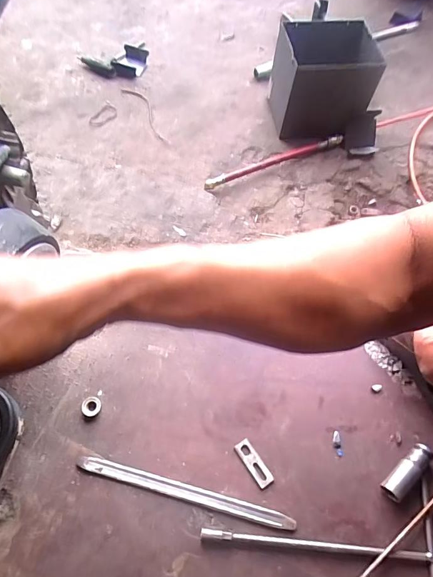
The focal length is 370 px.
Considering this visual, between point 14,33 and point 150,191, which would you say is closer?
point 150,191

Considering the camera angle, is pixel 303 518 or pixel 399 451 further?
pixel 399 451

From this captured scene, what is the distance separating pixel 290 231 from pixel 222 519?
0.50m

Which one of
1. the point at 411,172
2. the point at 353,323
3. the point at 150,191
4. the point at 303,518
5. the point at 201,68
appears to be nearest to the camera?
the point at 353,323

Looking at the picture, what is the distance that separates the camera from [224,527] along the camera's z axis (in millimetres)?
442

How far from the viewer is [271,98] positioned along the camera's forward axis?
88.9 centimetres

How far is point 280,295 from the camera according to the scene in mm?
225

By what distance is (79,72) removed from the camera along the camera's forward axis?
2.987ft

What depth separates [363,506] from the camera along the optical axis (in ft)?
1.51

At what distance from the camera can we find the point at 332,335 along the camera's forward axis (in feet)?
0.82

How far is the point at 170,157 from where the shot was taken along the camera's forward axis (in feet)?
2.67

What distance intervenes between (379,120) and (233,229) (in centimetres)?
41.1

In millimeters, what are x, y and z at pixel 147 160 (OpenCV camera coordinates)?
(-147, -264, 806)

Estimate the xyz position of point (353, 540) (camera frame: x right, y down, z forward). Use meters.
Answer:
(0.169, 0.311, 0.438)

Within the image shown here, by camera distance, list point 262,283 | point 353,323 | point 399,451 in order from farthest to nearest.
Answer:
point 399,451, point 353,323, point 262,283

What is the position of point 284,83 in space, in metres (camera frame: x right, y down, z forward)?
(0.139, -0.419, 0.821)

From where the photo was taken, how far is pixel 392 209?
2.557 feet

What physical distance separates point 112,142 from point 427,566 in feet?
2.90

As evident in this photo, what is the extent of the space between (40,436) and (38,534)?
0.391ft

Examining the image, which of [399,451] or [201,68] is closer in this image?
[399,451]

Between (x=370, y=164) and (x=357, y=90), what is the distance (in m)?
0.14

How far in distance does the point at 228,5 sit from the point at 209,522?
116.6 cm

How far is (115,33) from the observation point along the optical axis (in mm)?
1028
